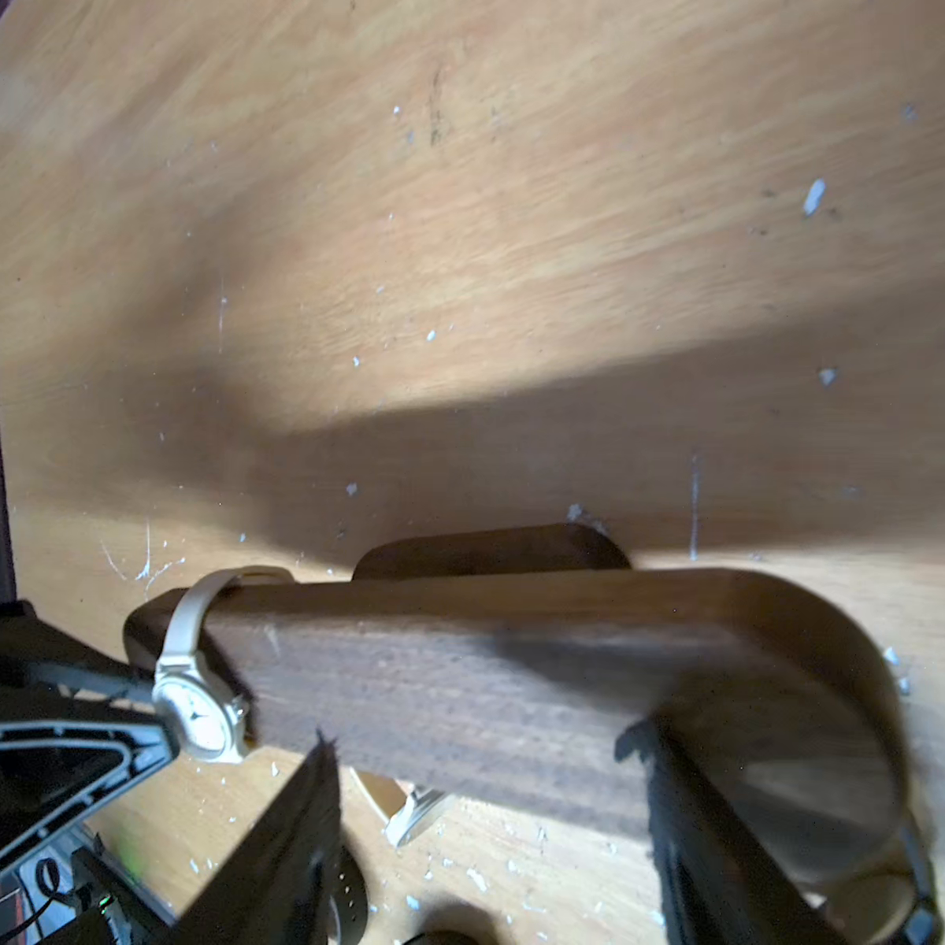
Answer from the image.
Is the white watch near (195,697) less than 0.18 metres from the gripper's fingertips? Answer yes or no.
yes

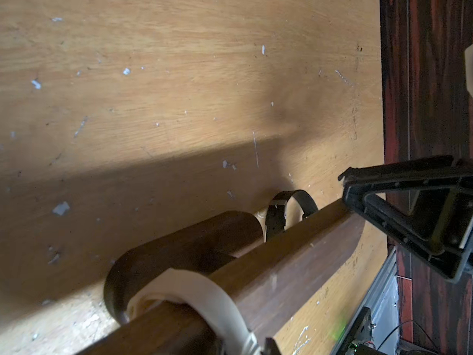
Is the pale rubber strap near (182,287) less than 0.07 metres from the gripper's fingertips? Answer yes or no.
yes

